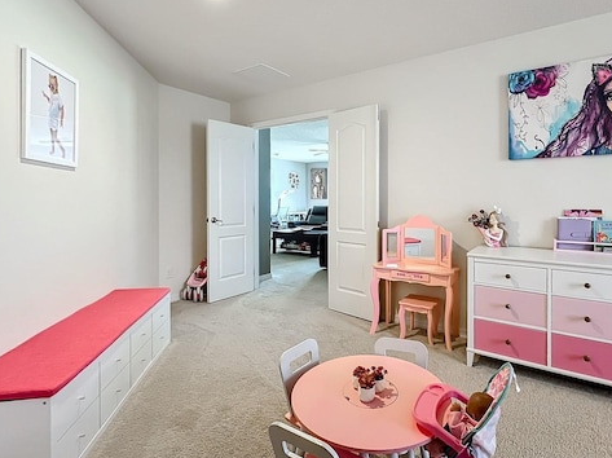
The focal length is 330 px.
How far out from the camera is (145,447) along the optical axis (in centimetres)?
193

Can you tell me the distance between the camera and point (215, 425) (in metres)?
2.05

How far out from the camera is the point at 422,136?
121 inches

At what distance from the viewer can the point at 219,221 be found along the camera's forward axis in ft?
14.0

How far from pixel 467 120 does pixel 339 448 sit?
268 cm

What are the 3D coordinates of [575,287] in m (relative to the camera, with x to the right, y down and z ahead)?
(1.73, 0.37, 1.99)

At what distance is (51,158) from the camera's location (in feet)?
7.29

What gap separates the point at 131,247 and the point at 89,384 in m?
1.77

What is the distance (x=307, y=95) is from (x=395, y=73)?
1.18m

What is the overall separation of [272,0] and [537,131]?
7.33ft

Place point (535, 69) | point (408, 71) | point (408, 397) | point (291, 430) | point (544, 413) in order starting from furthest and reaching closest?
point (408, 71), point (535, 69), point (544, 413), point (408, 397), point (291, 430)

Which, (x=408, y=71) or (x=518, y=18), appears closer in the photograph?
(x=518, y=18)

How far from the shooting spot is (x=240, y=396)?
7.59 feet

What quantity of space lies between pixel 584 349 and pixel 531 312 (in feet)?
1.13

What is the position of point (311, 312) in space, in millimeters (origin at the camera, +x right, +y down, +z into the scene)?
(90, 903, 3825)

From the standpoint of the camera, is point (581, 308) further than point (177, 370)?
No

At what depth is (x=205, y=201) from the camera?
186 inches

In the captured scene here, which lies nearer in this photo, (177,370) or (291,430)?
(291,430)

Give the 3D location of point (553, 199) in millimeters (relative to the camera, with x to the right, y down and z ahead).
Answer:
(1961, -232, 2415)

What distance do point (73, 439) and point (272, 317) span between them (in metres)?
2.07

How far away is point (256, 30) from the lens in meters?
2.64

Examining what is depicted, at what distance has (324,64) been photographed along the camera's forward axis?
328 cm

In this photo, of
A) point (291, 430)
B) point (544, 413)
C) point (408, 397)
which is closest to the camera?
point (291, 430)
